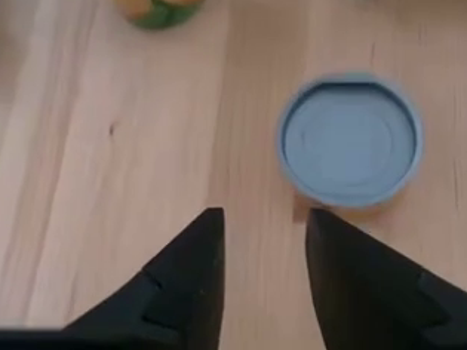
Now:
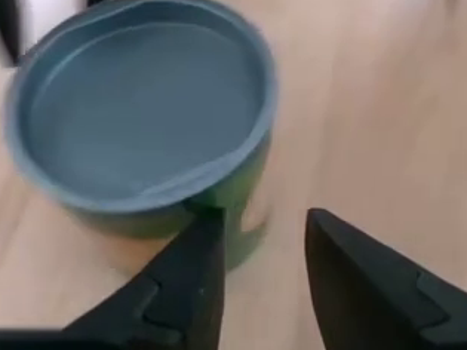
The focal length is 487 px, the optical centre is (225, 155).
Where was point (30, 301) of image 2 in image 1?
[105, 53]
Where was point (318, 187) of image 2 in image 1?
out of view
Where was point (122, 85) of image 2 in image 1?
out of view
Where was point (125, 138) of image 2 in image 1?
out of view
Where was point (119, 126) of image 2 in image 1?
out of view
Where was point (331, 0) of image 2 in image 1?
out of view
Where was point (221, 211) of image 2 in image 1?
on the gripper
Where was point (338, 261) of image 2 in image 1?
on the gripper
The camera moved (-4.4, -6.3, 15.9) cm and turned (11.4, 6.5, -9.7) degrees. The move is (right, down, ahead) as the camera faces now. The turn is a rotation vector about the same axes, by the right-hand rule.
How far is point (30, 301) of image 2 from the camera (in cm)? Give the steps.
Same point in image 1: (105, 53)
Lens distortion: small
With the camera's turn undone = (105, 53) rotated by (-11.4, -6.5, 9.7) degrees = (60, 126)
Shift in y = 126 - 301 = -175 px
Pixels from centre = 126 - 155 = -29 px
Depth = (focal length · move down - pixels from centre · move ahead) / shift = (487 · (-6.3) - (-29) · 15.9) / (-175) = (-3068.1 - (-461.1)) / (-175) = -2607 / (-175) = 14.9 cm
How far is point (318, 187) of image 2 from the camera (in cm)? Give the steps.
Same point in image 1: out of view, so can't triangulate
Estimated depth ≈ 15.9 cm
